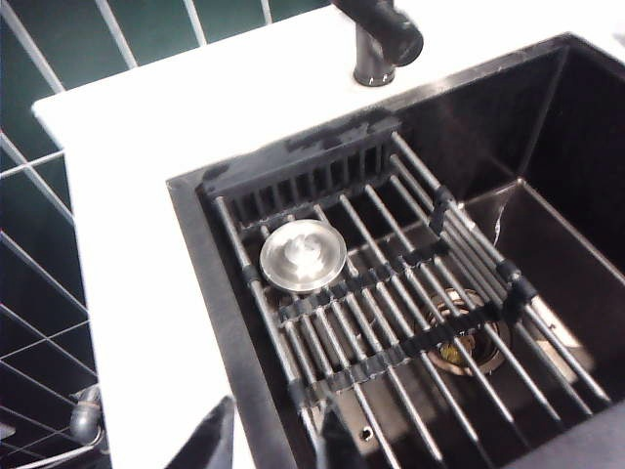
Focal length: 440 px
Input: Down or up: in the picture, where is the round metal drain strainer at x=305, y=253 compared with the faucet?
[1] down
[2] up
Output: 1
Input: Given a maximum jaw aperture of 5 centimetres, is the round metal drain strainer too wide to be grasped between the jaws?
[1] No
[2] Yes
Output: 2
